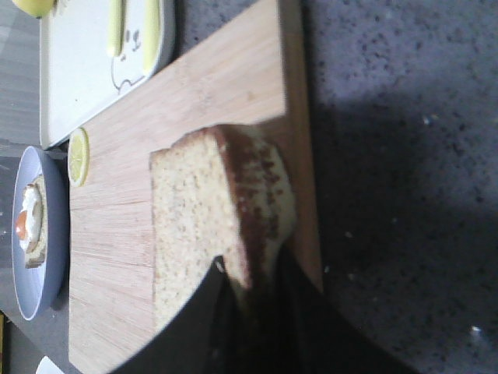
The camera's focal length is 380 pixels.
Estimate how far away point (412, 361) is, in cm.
13.7
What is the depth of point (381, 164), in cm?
14.8
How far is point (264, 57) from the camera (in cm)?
17.8
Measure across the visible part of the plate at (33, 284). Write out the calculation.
Real span ≈ 19.5 cm
Edge pixels: (40, 149), (40, 312)
Span in the image = 312 - 149 = 163 px
